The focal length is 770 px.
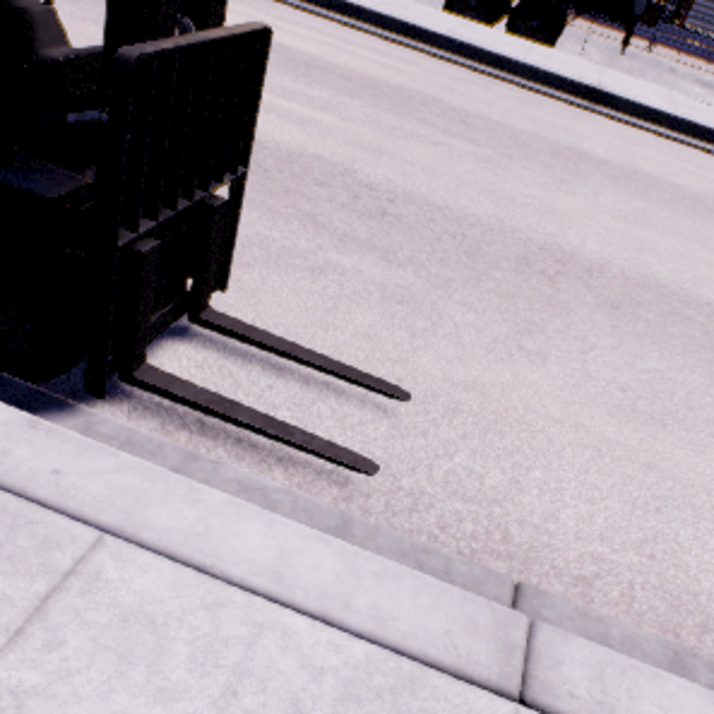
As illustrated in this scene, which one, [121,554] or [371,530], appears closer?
[121,554]

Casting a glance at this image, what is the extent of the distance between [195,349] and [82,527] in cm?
154

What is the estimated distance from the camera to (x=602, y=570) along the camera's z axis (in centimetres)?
299

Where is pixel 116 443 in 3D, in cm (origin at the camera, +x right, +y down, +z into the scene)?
(-88, 33, 279)

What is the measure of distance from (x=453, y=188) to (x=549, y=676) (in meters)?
5.29

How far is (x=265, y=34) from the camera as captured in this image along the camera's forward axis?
11.0 ft

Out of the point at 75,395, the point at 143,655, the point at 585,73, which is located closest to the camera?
the point at 143,655

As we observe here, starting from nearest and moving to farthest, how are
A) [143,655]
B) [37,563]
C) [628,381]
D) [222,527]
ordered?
[143,655]
[37,563]
[222,527]
[628,381]

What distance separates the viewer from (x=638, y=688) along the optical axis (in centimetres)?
213

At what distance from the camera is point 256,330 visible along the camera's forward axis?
3.68 meters

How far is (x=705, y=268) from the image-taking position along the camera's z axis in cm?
686

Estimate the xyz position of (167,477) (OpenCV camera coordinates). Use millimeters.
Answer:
(-595, 388, 2379)

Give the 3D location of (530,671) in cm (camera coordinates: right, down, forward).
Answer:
(49, 90, 209)

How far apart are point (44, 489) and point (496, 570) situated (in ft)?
5.13

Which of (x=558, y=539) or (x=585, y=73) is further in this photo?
(x=585, y=73)

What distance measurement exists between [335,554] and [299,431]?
2.92 feet

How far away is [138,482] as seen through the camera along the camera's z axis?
233 cm

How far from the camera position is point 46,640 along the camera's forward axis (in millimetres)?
1802

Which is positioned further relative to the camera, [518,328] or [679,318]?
[679,318]

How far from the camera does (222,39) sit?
2896 millimetres

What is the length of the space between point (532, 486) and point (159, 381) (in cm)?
166

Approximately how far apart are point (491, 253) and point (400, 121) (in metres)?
3.12

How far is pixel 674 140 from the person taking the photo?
38.5ft
